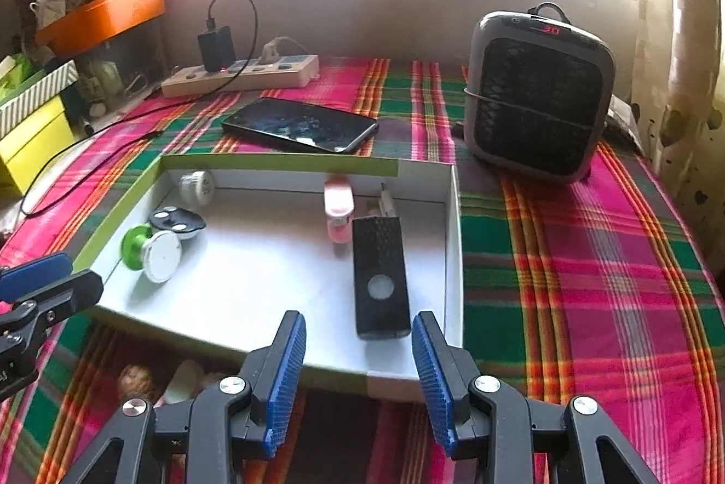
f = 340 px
1. Give the 3D coordinates of the black remote relative to the camera origin, in mm, with the axis convention x right, y down, z forward.
(12, 5, 179)
2. The camera defines the axes x right, y down, z forward. What's the position of the phone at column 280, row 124 relative to it in mm?
(-76, -114, 324)
